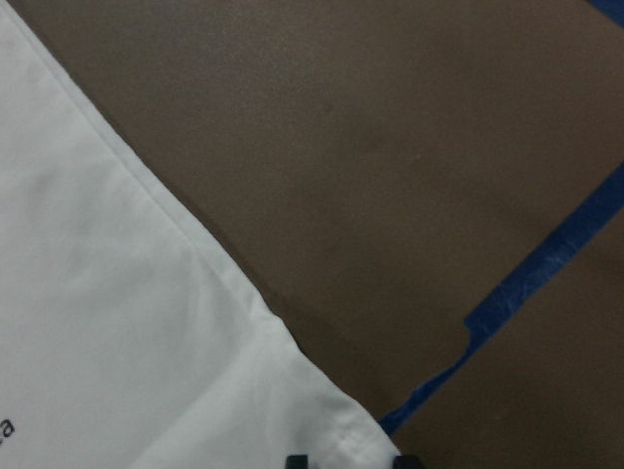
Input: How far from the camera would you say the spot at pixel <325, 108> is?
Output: 17.6 centimetres
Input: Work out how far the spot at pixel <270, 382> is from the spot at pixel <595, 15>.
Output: 17.4 centimetres
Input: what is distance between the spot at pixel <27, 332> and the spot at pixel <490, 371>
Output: 17.3 centimetres
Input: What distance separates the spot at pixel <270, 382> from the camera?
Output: 15.9 centimetres
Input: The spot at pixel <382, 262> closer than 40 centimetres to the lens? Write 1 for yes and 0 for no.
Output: 1
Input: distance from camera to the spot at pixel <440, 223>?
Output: 16.1 centimetres
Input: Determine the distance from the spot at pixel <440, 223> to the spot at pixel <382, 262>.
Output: 2.5 centimetres
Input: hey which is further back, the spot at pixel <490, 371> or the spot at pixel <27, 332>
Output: the spot at pixel <27, 332>
